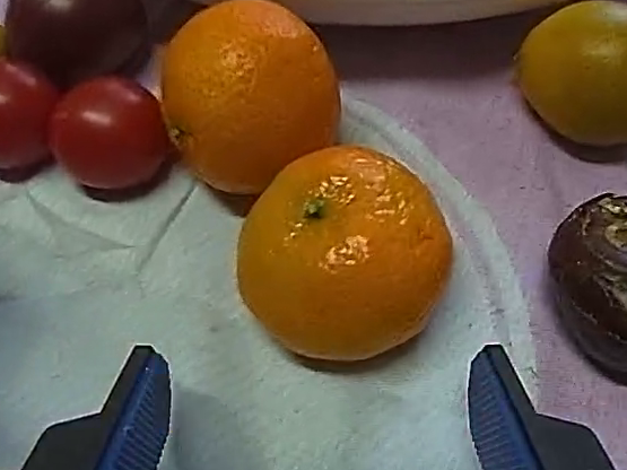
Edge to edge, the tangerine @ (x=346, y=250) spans 0.040 meters.
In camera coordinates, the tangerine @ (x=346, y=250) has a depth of 0.124 meters.
